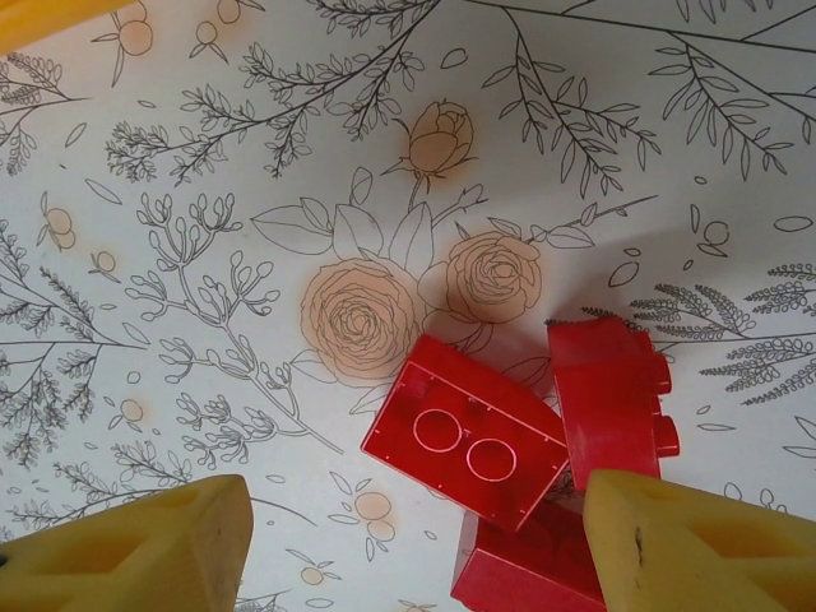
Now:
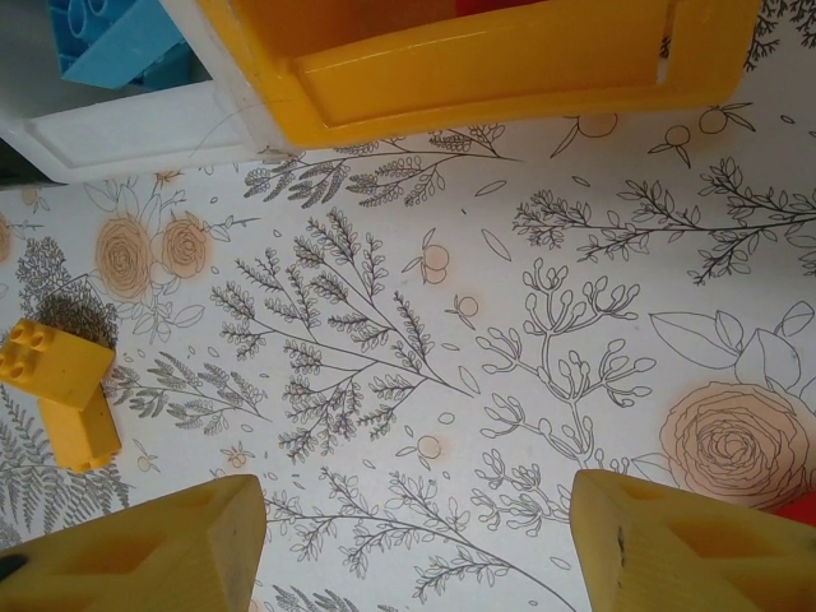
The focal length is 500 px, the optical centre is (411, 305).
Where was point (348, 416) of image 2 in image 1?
[54, 405]
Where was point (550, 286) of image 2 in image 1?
[162, 218]
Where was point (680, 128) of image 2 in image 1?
[205, 24]
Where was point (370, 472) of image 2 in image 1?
[95, 453]
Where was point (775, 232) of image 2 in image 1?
[316, 106]
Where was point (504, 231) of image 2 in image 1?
[104, 175]
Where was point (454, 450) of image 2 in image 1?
[152, 406]
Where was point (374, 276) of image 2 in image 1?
[15, 257]
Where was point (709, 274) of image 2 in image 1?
[281, 164]
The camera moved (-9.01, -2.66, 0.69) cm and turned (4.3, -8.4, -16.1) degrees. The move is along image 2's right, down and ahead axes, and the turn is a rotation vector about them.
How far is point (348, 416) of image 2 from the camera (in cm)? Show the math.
Same point in image 1: (54, 405)
Lens distortion: small
Without the rotation = (54, 405) rotated by (-4.3, 8.4, 16.1) degrees = (134, 348)
Parallax in x = 134 - 348 = -214 px
Pixels from centre = 134 - 411 = -277 px
Depth = (focal length * move right - pixels from centre * move ahead) / parallax = (500 * (-9.01) - (-277) * 0.69) / (-214) = (-4505 - (-191.13)) / (-214) = -4313.87 / (-214) = 20.2 cm
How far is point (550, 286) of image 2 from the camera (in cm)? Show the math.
Same point in image 1: (162, 218)
Lens distortion: small
Without the rotation = (162, 218) rotated by (-4.3, 8.4, 16.1) degrees = (276, 208)
Parallax in x = 276 - 550 = -274 px
Pixels from centre = 276 - 411 = -135 px
Depth = (focal length * move right - pixels from centre * move ahead) / parallax = (500 * (-9.01) - (-135) * 0.69) / (-274) = (-4505 - (-93.15)) / (-274) = -4411.85 / (-274) = 16.1 cm
